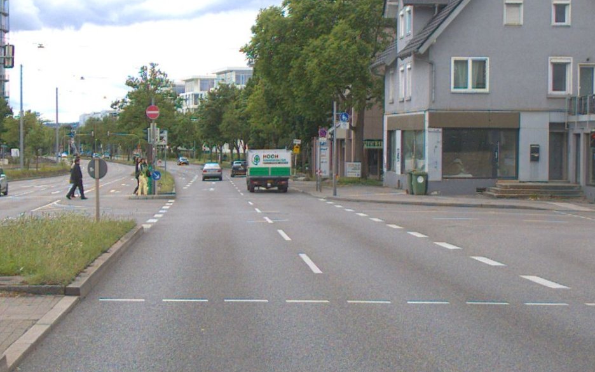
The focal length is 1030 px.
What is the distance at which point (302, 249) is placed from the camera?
1835 centimetres

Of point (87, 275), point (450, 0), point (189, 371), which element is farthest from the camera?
point (450, 0)

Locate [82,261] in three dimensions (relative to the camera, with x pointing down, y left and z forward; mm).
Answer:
(918, 2751, 13004)

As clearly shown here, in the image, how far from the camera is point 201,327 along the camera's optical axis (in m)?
9.67

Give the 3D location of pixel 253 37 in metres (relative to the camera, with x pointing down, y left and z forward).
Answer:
(-9.04, 2.85, 65.53)

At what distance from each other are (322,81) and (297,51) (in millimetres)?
2750

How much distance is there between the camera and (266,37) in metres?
63.9

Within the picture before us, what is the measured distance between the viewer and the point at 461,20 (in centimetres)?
4581

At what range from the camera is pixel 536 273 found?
1518 cm

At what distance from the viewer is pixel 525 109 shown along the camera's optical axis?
46175 mm

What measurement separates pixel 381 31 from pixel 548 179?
21.1 m

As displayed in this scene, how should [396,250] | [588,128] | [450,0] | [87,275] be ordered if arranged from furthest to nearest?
[450,0]
[588,128]
[396,250]
[87,275]

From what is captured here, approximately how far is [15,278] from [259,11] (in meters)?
55.5

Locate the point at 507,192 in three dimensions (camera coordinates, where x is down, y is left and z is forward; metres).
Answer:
(0.25, -9.02, 44.67)

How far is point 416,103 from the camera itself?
160ft

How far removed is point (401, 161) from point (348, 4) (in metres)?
13.2

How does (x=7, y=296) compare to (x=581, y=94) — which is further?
(x=581, y=94)

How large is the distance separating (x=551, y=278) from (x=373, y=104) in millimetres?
48383

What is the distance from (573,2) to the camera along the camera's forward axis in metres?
46.2

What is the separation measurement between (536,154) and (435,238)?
25.6 metres

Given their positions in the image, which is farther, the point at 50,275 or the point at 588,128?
the point at 588,128

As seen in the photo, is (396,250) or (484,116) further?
(484,116)

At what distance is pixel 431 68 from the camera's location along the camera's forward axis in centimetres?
4580
